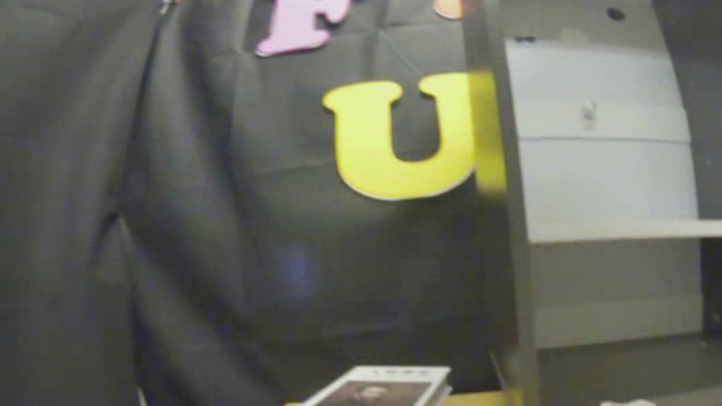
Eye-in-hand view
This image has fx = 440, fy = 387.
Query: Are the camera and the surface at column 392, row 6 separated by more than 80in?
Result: no
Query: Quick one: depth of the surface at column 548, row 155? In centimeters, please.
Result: 60.0cm
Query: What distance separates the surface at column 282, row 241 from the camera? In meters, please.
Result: 0.835m
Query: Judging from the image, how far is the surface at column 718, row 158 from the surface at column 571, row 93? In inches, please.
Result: 9.9in
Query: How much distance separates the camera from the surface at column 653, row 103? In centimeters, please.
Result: 58.4cm
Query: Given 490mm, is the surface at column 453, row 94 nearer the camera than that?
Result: no
